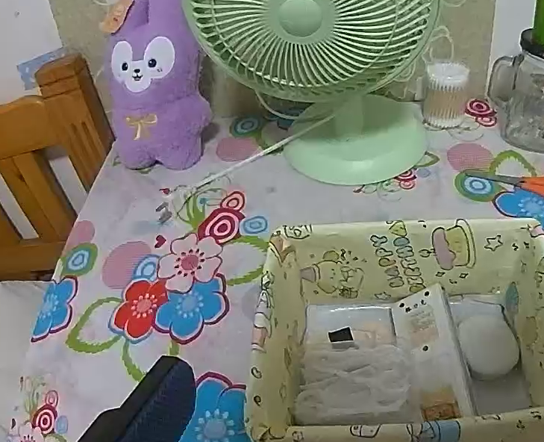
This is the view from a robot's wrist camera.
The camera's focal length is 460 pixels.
Question: Which is nearest the camera out of the surface at <318, 387> and the surface at <480, 195>? Tell me briefly.
Answer: The surface at <318, 387>.

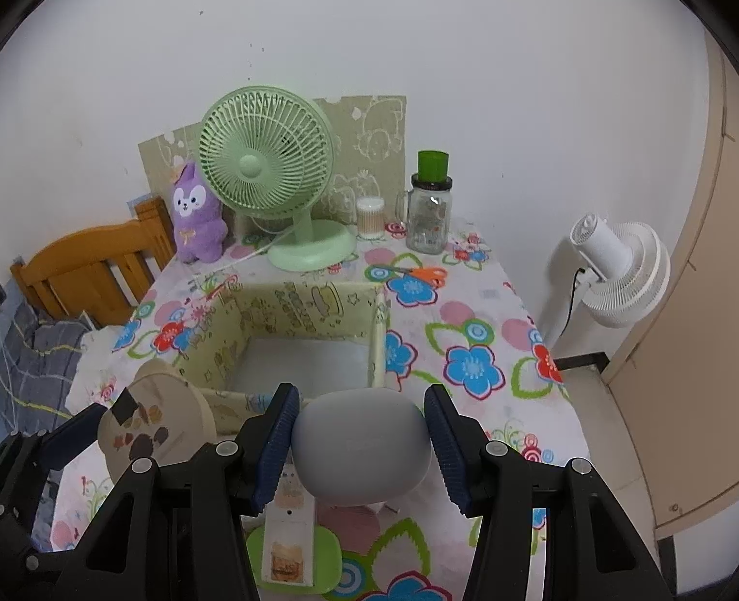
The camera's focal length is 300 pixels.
Question: Which is nearest the camera out of the surface at <272, 269> and the surface at <422, 373>? Tell me briefly.
Answer: The surface at <422, 373>.

